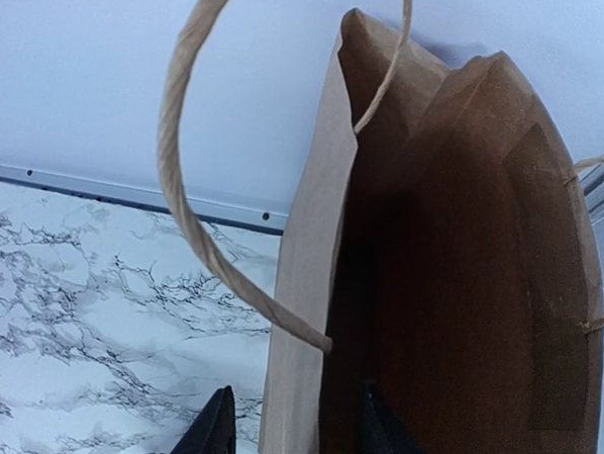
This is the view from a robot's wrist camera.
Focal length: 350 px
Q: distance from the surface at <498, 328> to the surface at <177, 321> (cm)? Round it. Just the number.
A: 33
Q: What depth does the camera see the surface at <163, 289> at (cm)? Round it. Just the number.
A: 39
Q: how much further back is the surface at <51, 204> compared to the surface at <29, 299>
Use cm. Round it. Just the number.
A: 6
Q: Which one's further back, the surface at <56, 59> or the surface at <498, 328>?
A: surface at <56, 59>
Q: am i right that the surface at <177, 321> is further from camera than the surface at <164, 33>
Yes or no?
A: Yes
